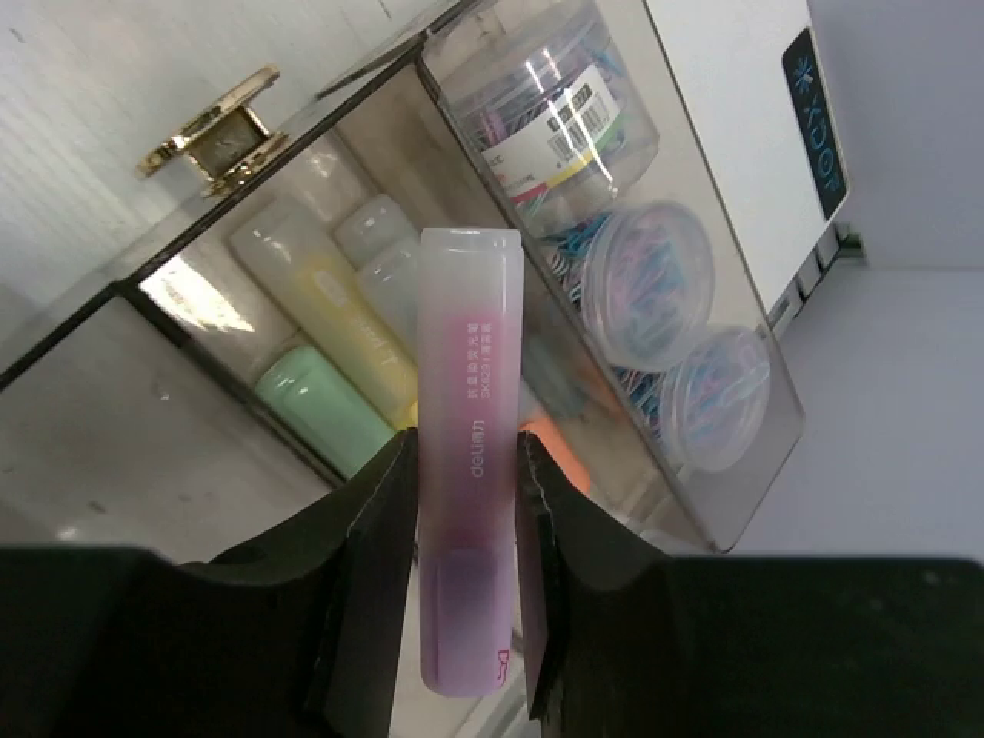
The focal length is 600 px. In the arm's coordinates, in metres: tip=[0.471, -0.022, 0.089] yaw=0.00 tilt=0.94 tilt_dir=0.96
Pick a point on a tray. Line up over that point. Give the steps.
Tray: at (743, 466)
Going straight down, the gripper lands at: (467, 445)
Offset right in the image ≈ 0.152 m
Offset up in the image ≈ -0.037 m
Image right, in the arm's axes = (cos(yaw), sin(yaw)) = (cos(0.00), sin(0.00)) = (1.000, 0.000)
Image up, in the arm's axes = (-sin(yaw), cos(yaw)) = (0.000, 1.000)
Move = offset right * image right + offset up * image up = 0.152 * (1.000, 0.000) + (-0.037) * (0.000, 1.000) = (0.152, -0.037) m
New position = tip + move = (0.471, -0.022) + (0.152, -0.037) = (0.623, -0.059) m
Distance to move = sqrt(0.152^2 + (-0.037)^2) = 0.156 m
Lined up before the move (within 0.02 m)? 0.156 >= 0.02, so no
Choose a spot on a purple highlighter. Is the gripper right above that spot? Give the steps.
Purple highlighter: at (469, 509)
Going straight down, the gripper lands at: (467, 445)
Offset right in the image ≈ -0.006 m
Offset up in the image ≈ -0.013 m
Image right, in the arm's axes = (cos(yaw), sin(yaw)) = (cos(0.00), sin(0.00)) = (1.000, 0.000)
Image up, in the arm's axes = (-sin(yaw), cos(yaw)) = (0.000, 1.000)
Move = offset right * image right + offset up * image up = -0.006 * (1.000, 0.000) + (-0.013) * (0.000, 1.000) = (-0.006, -0.013) m
New position = tip + move = (0.471, -0.022) + (-0.006, -0.013) = (0.465, -0.035) m
Distance to move = sqrt((-0.006)^2 + (-0.013)^2) = 0.014 m
Lined up (within 0.02 m)? 0.014 < 0.02, so yes
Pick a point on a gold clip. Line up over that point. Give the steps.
Gold clip: at (217, 137)
Going straight down, the gripper lands at: (467, 445)
Offset right in the image ≈ -0.047 m
Offset up in the image ≈ 0.071 m
Image right, in the arm's axes = (cos(yaw), sin(yaw)) = (cos(0.00), sin(0.00)) = (1.000, 0.000)
Image up, in the arm's axes = (-sin(yaw), cos(yaw)) = (0.000, 1.000)
Move = offset right * image right + offset up * image up = -0.047 * (1.000, 0.000) + 0.071 * (0.000, 1.000) = (-0.047, 0.071) m
New position = tip + move = (0.471, -0.022) + (-0.047, 0.071) = (0.424, 0.049) m
Distance to move = sqrt((-0.047)^2 + 0.071^2) = 0.085 m
Lined up before the move (within 0.02 m)? 0.085 >= 0.02, so no
